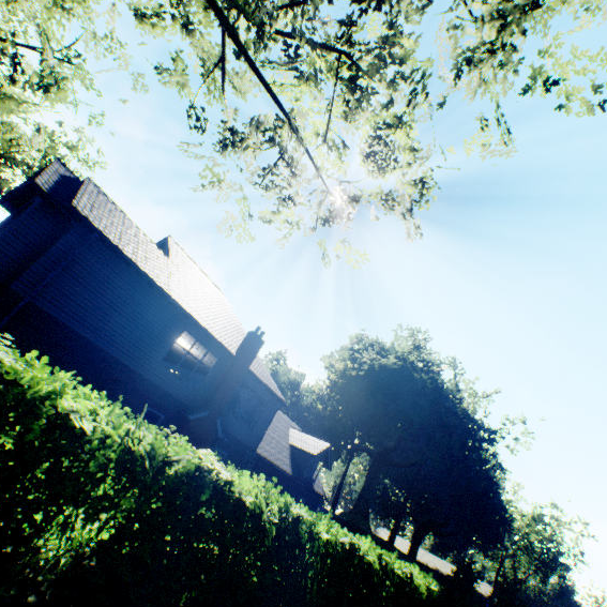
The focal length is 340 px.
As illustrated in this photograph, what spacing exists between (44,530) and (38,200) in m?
13.2

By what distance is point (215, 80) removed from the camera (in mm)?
7921

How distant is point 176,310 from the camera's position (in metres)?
16.1

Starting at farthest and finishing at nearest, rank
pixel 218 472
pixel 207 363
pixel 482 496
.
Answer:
pixel 482 496 > pixel 207 363 > pixel 218 472

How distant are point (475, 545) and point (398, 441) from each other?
28858 millimetres

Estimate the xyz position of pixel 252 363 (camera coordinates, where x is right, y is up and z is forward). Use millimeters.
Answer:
(-2909, -3424, 19312)

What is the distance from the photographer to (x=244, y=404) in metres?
23.5

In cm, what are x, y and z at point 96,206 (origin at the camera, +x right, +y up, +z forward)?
(-847, 398, 1415)

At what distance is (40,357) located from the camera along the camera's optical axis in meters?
12.1

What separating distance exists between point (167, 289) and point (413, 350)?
42.6m

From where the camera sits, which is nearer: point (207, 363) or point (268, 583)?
point (268, 583)

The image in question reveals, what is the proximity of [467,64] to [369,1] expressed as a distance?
1.63 metres

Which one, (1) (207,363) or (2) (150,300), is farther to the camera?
(1) (207,363)

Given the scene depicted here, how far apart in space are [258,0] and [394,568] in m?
17.7

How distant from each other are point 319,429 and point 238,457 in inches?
1586

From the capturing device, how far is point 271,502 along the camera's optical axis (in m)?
8.02

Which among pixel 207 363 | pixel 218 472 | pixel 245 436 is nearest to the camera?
pixel 218 472

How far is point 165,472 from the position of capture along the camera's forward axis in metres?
5.51

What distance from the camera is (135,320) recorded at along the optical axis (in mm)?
14647

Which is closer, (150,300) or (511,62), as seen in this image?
(511,62)

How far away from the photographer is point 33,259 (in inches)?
482

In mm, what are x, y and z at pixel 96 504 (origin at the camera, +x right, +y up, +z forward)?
(-2880, -2812, 4679)

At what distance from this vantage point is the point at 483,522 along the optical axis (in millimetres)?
53538
